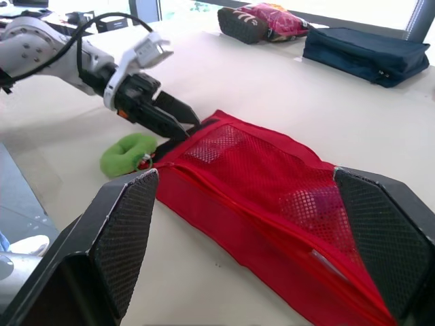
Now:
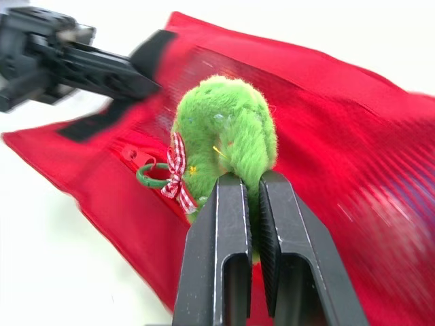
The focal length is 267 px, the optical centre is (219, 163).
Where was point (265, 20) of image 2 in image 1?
[263, 107]
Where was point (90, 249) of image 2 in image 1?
hidden
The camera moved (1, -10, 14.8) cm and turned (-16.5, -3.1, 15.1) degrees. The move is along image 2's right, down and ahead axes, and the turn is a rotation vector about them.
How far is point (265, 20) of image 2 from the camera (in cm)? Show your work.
In image 1: (263, 107)
Lens distortion: small
Corrected for the turn = (263, 107) rotated by (16.5, 3.1, -15.1) degrees = (255, 5)
Parallax in y = 5 - 20 = -15 px
Pixels from centre = 5 - 163 = -158 px
Depth = (focal length * move down - pixels from centre * move ahead) / parallax = (267 * (-10) - (-158) * 14.8) / (-15) = (-2670 - (-2338.4)) / (-15) = -331.6 / (-15) = 22.1 cm
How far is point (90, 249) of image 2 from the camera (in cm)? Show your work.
In image 1: hidden, so can't triangulate
Depth by eye ~ 16.0 cm
